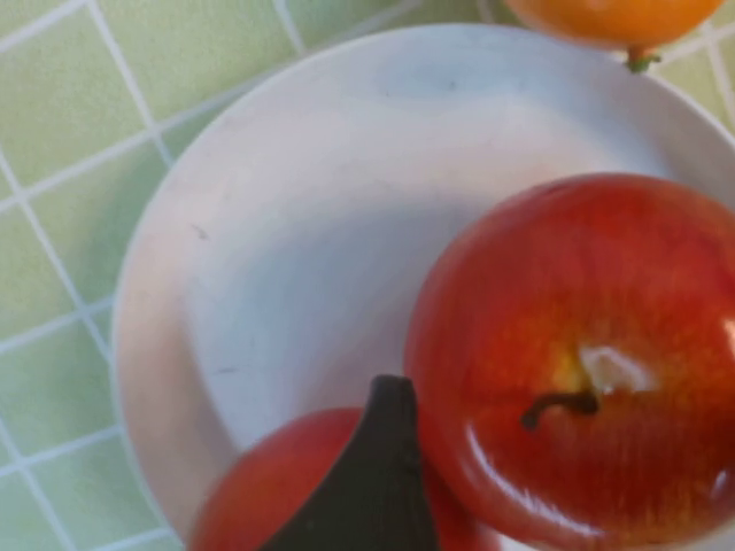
* **deeper of the spot at pixel (349, 194) and the spot at pixel (90, 471):** the spot at pixel (90, 471)
* **deeper of the spot at pixel (571, 92) and the spot at pixel (217, 467):** the spot at pixel (217, 467)
* **distance camera to the spot at pixel (602, 122):** 180 mm
* **camera depth of the spot at pixel (351, 133):** 191 mm
* **the spot at pixel (377, 229) distance from viewpoint:** 198 mm
* **true distance the spot at pixel (377, 229) to the spot at pixel (351, 133):** 28 mm
